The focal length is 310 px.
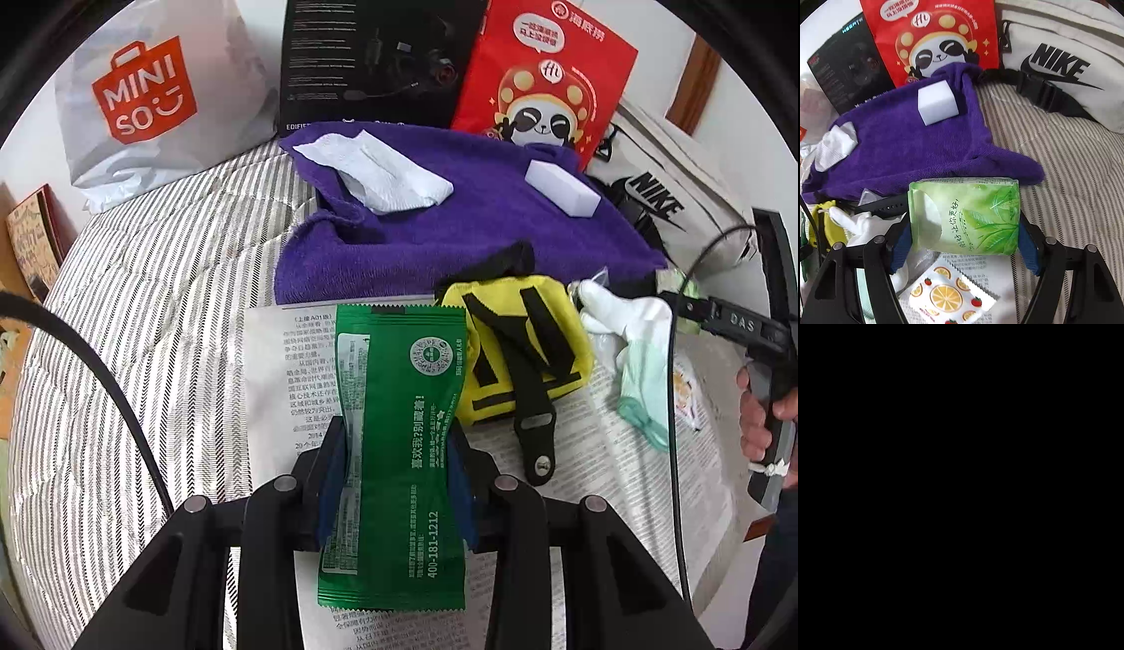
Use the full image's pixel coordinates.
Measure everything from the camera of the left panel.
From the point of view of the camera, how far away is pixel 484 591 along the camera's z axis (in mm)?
97

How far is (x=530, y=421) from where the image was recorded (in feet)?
0.44

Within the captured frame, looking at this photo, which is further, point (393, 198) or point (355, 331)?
point (393, 198)

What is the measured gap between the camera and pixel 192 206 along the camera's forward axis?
0.655 ft

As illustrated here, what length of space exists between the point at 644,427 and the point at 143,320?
31.2 centimetres

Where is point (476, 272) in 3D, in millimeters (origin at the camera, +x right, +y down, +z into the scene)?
(44, -40, 156)

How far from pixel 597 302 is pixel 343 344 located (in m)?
0.15

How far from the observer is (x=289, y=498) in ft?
0.23

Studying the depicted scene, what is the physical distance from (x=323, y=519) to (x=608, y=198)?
0.51 metres

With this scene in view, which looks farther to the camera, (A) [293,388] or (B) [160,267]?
(B) [160,267]

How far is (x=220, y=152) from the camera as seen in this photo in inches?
9.02

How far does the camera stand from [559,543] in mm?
62

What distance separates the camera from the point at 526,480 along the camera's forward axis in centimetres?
12.7

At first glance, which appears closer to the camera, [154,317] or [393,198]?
[154,317]

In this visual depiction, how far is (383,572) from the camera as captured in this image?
0.08 metres

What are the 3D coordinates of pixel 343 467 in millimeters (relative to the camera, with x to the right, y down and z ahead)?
(-18, 41, 99)

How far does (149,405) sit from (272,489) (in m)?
0.10
